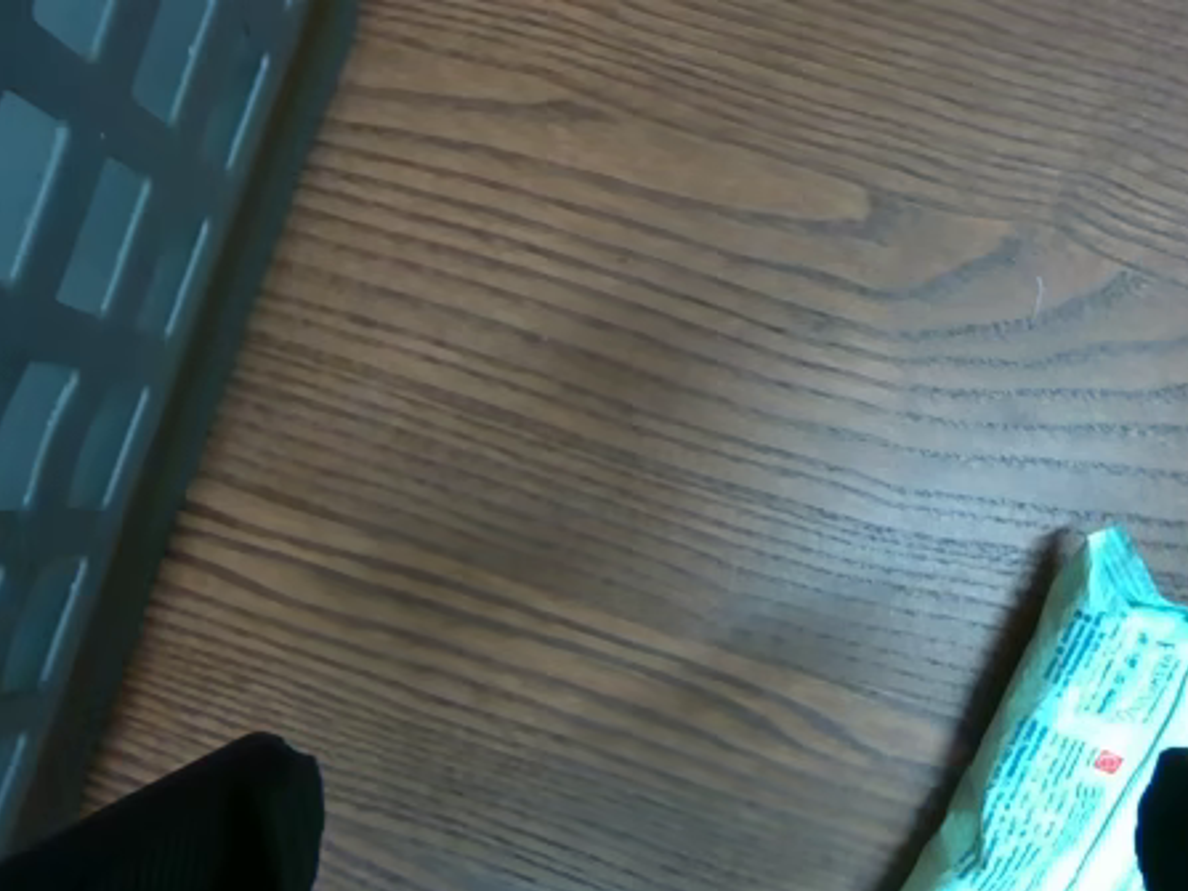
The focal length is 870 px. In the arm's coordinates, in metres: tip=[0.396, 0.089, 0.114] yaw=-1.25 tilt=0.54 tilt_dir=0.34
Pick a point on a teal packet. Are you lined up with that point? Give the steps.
Teal packet: at (1146, 679)
Going straight down, the gripper lands at: (722, 659)
Offset right in the picture ≈ 0.091 m
Offset up in the picture ≈ 0.000 m
Picture right, in the arm's axes = (cos(yaw), sin(yaw)) = (cos(-1.25), sin(-1.25)) = (0.315, -0.949)
Picture up, in the arm's axes = (-sin(yaw), cos(yaw)) = (0.949, 0.315)
Move = offset right × picture right + offset up × picture up = 0.091 × (0.315, -0.949) + 0.000 × (0.949, 0.315) = (0.029, -0.086) m
New position = tip + move = (0.396, 0.089) + (0.029, -0.086) = (0.425, 0.003) m
Length of the move = √(0.029² + (-0.086)²) = 0.091 m
Lined up (within 0.02 m)? 0.091 ≥ 0.02, so no
